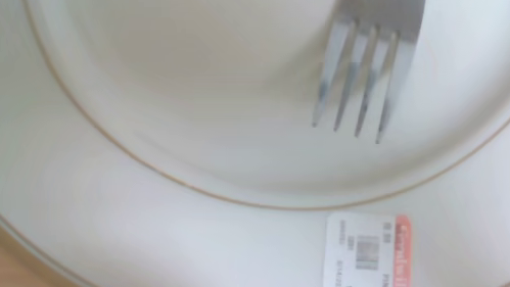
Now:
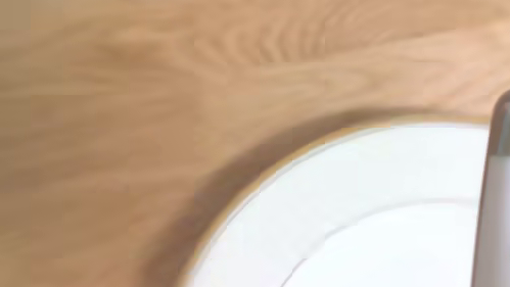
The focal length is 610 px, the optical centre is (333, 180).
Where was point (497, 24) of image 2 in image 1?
out of view
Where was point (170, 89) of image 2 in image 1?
out of view
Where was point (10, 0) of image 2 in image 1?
out of view
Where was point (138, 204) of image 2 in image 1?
out of view
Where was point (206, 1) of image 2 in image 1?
out of view
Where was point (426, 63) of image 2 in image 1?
out of view
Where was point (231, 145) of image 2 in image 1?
out of view
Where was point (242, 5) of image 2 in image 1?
out of view
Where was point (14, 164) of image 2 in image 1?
out of view
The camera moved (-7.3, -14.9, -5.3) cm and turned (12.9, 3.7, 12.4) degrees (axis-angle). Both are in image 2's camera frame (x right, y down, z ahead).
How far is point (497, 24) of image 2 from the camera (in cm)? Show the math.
In image 1: out of view, so can't triangulate
Estimated depth ≈ 32.2 cm
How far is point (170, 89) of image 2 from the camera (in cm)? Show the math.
In image 1: out of view, so can't triangulate
Estimated depth ≈ 30.5 cm
